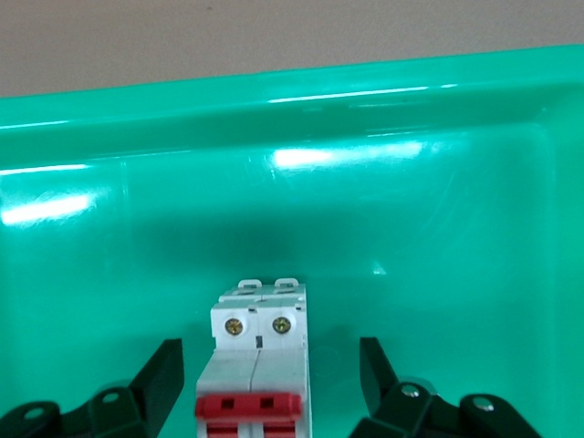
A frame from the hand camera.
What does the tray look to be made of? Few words Glossy molded plastic
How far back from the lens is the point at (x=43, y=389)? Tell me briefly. 183 millimeters.
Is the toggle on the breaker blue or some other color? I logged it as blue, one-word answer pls Red
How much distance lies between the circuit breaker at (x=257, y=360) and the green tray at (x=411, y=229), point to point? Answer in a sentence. I get 93 millimeters.
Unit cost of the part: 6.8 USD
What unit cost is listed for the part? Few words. 6.8 USD
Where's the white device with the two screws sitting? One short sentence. It's in the green tray, between the two black gripper fingers.
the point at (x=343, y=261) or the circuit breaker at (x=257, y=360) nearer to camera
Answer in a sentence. The circuit breaker at (x=257, y=360) is the nearer one.
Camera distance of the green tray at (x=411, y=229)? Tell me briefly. Approximately 169 millimeters.
